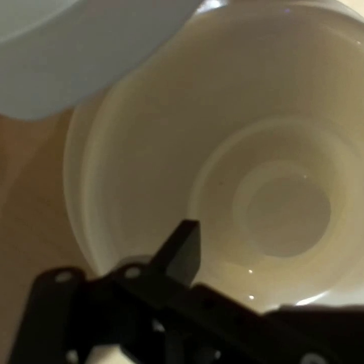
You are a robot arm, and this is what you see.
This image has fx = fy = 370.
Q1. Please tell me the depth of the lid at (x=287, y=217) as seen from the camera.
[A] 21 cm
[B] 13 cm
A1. A

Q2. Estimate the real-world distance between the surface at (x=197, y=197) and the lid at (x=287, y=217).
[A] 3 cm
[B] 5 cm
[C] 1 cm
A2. B

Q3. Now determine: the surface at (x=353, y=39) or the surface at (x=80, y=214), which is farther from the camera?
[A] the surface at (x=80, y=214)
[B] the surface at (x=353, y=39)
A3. A

